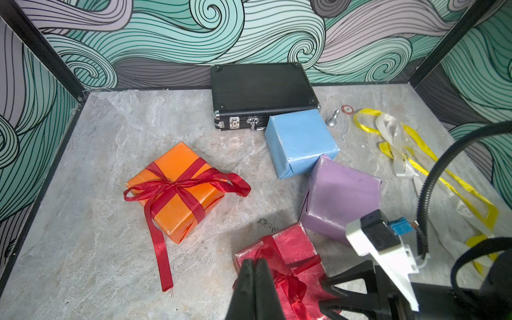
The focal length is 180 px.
**Please find the distance between the red ribbon @ (159, 190) and the gripper's fingertips. (in m)**
0.285

**Must the end effector translate rightward to align with the lilac gift box @ (344, 190)? Yes or no?**
yes

**how much to nudge the hand left or right for the orange box @ (175, 219)
(in m) Positive means right.**
-0.134

**Tell me whether the jaws would still fall short of the lilac gift box @ (344, 190) once pushed 0.1 m along their axis. Yes or no?**
yes

**Forward gap along the tool axis between gripper tips and the orange box @ (175, 219)? (in m)**
0.174

